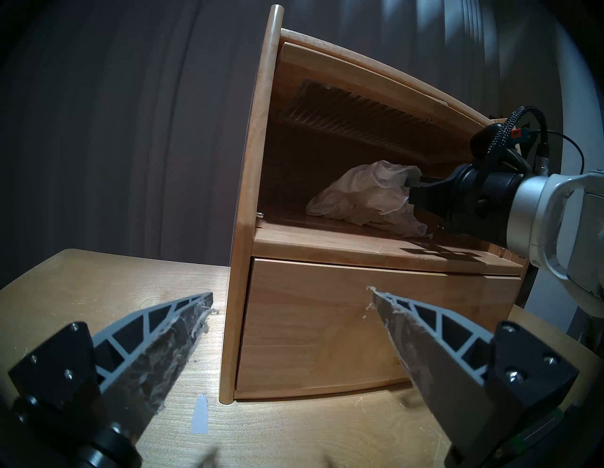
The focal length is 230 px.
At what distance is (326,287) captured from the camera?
0.192 m

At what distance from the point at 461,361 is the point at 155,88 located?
1093 millimetres

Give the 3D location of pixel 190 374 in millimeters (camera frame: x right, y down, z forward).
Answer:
(-116, 153, 226)

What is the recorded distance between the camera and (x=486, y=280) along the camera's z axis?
24.9 centimetres

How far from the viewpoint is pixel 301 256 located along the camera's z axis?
182 millimetres

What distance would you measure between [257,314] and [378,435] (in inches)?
6.78

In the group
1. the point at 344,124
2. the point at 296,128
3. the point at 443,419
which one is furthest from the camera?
the point at 296,128

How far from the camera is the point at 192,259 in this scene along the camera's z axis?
931 millimetres

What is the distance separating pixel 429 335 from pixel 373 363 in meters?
0.199

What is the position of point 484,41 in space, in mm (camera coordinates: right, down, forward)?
(1244, -1277, 1119)

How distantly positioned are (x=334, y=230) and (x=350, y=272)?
0.081 meters

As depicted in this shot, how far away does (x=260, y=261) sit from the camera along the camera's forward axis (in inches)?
6.81

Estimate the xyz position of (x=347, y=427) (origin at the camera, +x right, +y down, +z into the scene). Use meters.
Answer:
(0.048, 0.190, 0.198)

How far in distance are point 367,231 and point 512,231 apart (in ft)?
0.525

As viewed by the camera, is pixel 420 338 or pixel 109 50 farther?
pixel 109 50

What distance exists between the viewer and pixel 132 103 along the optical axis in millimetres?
752

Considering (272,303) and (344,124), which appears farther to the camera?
(344,124)

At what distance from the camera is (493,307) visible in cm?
26.9

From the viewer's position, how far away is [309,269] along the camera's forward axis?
0.184m

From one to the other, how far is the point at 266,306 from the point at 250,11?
3.866 feet

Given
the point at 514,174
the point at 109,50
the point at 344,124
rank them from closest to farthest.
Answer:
1. the point at 514,174
2. the point at 344,124
3. the point at 109,50

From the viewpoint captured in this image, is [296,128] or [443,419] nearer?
[443,419]

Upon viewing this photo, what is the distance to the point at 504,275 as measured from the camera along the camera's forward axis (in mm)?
267
